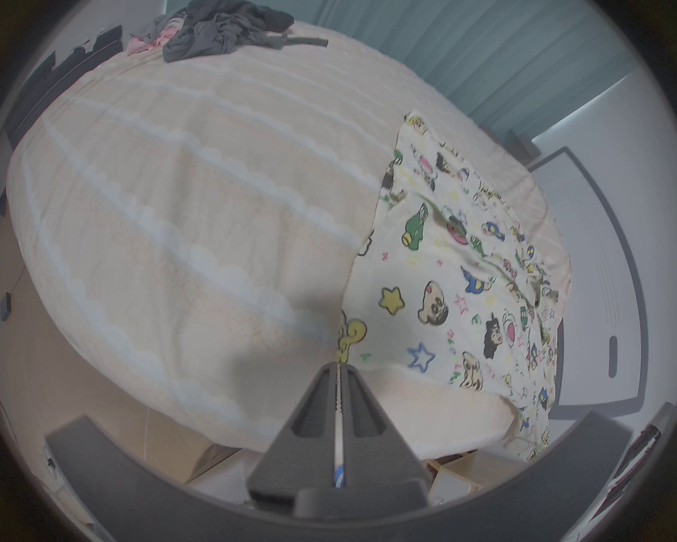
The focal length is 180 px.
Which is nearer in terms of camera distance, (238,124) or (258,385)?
(258,385)

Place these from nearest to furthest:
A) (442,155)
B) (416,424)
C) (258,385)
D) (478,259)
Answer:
(258,385) → (416,424) → (478,259) → (442,155)

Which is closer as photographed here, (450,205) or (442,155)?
(450,205)

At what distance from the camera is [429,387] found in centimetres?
13.8

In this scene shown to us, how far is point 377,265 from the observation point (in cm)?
14.5

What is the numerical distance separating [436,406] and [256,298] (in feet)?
0.604

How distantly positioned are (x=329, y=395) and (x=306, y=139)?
0.212m

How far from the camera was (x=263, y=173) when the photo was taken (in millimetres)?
134

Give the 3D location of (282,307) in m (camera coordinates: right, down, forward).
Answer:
(-0.035, 0.023, 0.112)

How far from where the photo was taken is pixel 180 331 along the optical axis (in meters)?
0.084

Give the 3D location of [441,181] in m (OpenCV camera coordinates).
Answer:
(0.155, -0.136, 0.236)

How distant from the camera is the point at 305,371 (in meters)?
0.107

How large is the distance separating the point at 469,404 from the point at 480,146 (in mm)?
841

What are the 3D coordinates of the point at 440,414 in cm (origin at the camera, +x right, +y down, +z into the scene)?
(10.1, 13.9, 13.7)

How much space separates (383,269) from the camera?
14.7 centimetres

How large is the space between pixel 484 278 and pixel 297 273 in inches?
9.64

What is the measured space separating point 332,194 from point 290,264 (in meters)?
0.076

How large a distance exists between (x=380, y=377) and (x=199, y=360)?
12.1cm

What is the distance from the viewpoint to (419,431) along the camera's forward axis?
12.5 cm

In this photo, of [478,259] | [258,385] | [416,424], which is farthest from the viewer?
[478,259]

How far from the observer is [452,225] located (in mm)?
183

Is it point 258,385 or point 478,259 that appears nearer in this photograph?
point 258,385

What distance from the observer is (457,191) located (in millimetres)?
245
